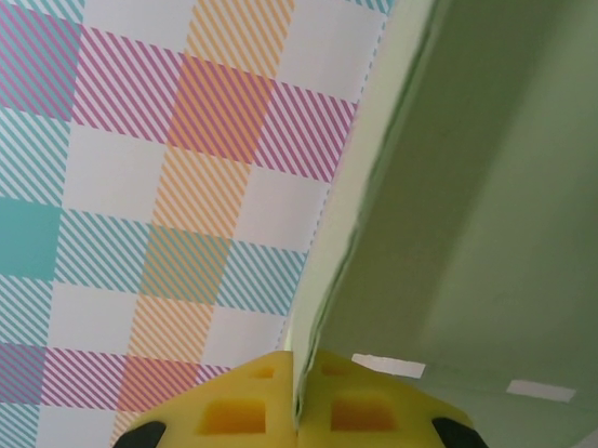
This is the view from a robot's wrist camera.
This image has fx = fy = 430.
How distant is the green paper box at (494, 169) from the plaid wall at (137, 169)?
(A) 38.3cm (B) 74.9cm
A
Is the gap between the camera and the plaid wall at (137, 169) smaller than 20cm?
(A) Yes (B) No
B
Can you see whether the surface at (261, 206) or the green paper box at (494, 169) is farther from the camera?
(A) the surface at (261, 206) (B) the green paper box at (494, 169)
A
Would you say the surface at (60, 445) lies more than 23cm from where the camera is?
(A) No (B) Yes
B
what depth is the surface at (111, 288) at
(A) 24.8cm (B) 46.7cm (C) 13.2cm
B
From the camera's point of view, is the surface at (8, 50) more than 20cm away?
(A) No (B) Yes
B
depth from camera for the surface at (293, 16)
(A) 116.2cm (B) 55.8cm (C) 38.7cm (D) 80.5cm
C
